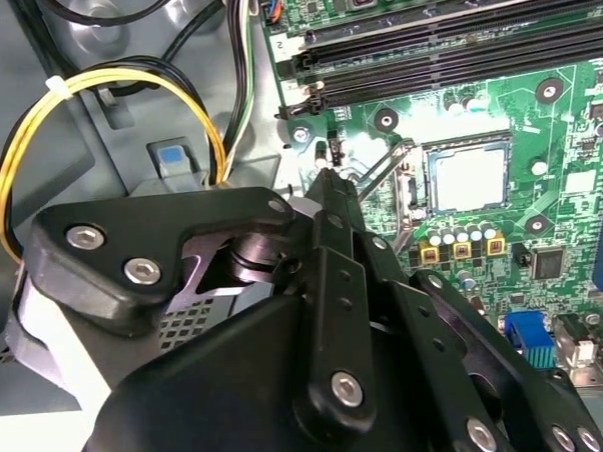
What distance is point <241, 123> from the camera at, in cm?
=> 19.4 cm or so.
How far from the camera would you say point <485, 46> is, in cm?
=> It's 17.2 cm away.
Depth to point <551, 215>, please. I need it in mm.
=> That's 217 mm.
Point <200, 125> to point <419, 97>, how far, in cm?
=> It's about 11.6 cm.
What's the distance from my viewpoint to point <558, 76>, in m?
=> Somewhere near 0.179 m.
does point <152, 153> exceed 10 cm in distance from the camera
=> Yep
